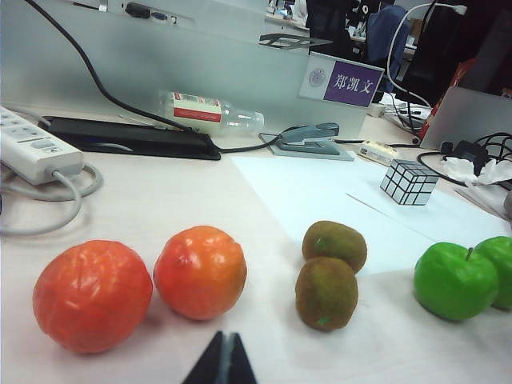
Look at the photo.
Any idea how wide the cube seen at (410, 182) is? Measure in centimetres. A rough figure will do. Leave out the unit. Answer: 8
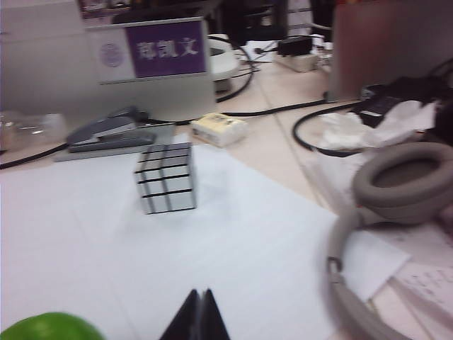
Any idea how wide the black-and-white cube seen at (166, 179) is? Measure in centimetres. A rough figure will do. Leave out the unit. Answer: 6
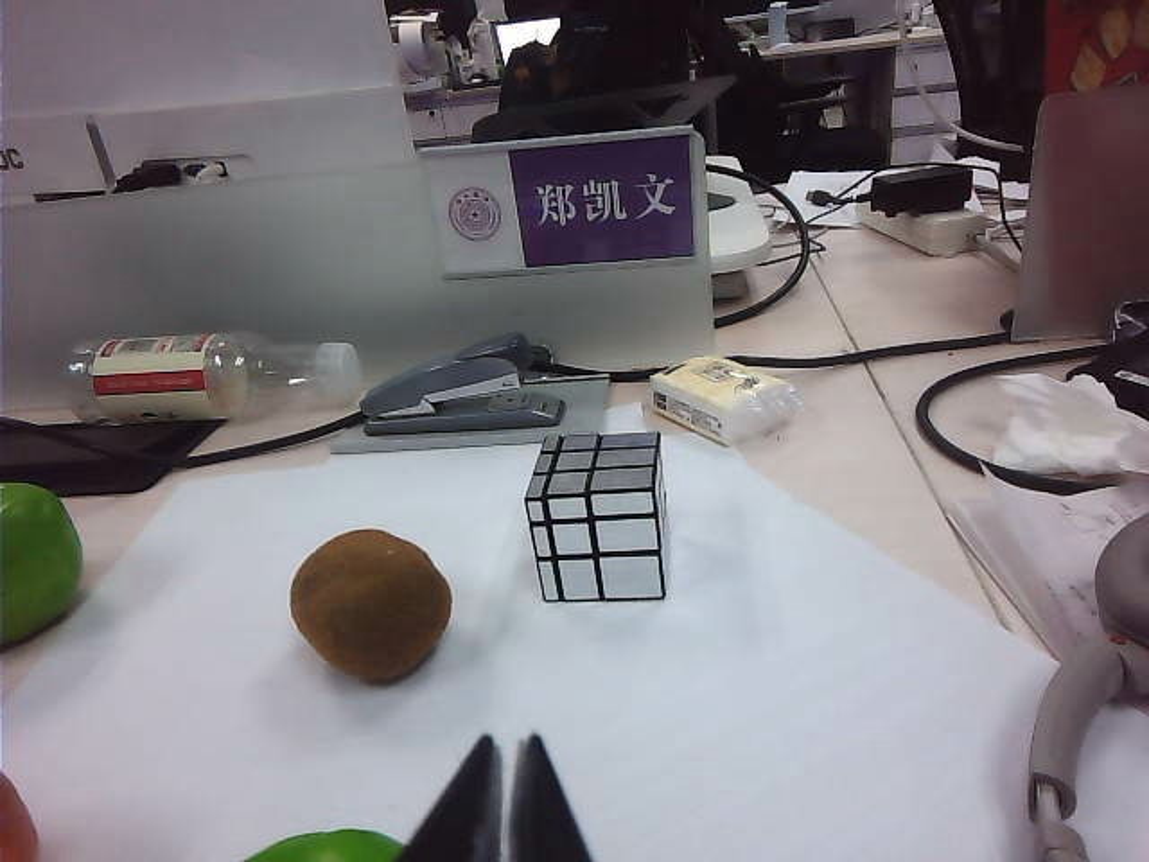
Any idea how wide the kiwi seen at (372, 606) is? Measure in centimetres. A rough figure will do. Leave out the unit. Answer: 7
